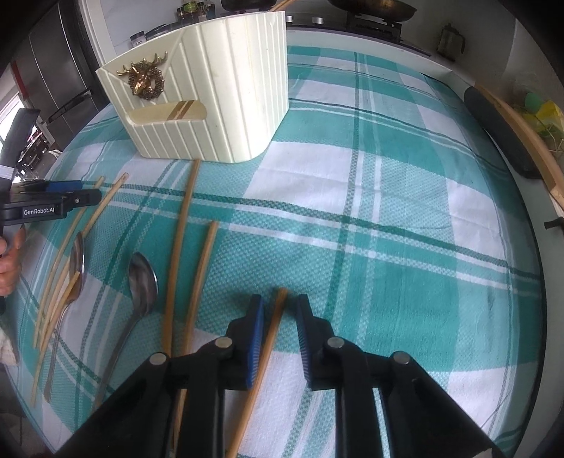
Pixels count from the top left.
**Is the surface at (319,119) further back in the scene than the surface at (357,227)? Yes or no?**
Yes

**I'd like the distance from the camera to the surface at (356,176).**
6.6 inches

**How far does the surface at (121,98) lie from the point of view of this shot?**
4.8 inches

